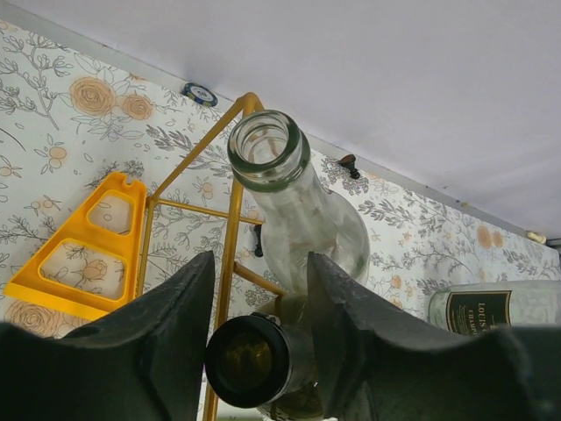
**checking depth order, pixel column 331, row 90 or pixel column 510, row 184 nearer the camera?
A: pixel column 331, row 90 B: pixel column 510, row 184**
A

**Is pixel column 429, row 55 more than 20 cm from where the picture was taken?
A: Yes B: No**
A

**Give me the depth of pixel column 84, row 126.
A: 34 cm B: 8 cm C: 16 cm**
A

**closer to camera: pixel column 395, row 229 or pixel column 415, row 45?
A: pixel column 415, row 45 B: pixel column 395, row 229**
A

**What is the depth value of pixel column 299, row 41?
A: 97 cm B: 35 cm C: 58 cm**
B

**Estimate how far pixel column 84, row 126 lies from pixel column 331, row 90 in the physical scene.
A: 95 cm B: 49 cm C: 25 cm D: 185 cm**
C

